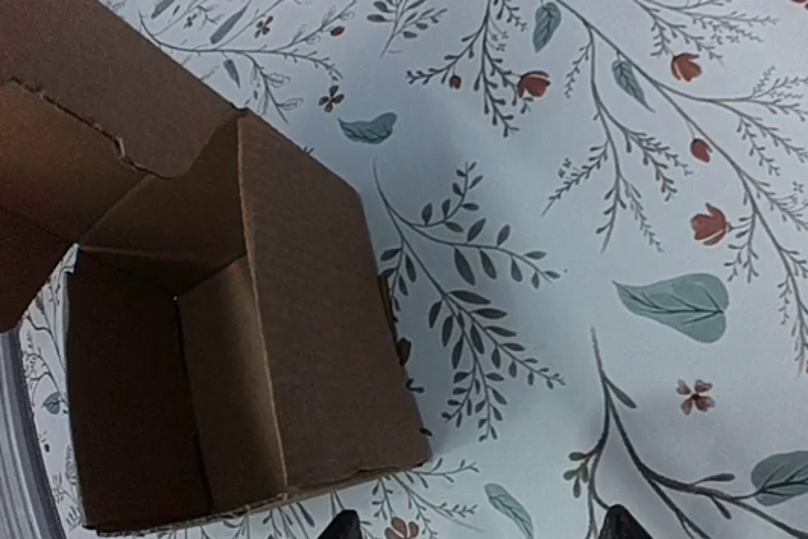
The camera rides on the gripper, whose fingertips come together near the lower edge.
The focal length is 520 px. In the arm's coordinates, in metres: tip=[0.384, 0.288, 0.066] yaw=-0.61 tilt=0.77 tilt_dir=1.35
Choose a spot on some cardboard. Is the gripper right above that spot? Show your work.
Cardboard: pixel (237, 377)
Where the gripper would land: (543, 489)
Error right in the picture ≈ -0.121 m
Error up in the picture ≈ 0.036 m
Picture right, in the arm's axes = (cos(yaw), sin(yaw)) = (cos(-0.61), sin(-0.61)) = (0.820, -0.573)
Picture up, in the arm's axes = (-sin(yaw), cos(yaw)) = (0.573, 0.820)
Move = error right × picture right + error up × picture up = -0.121 × (0.820, -0.573) + 0.036 × (0.573, 0.820) = (-0.079, 0.099) m
Goal = tip + move = (0.384, 0.288) + (-0.079, 0.099) = (0.305, 0.387) m
Distance to move = √((-0.079)² + 0.099²) = 0.127 m
Lined up (within 0.02 m)? 0.127 ≥ 0.02, so no
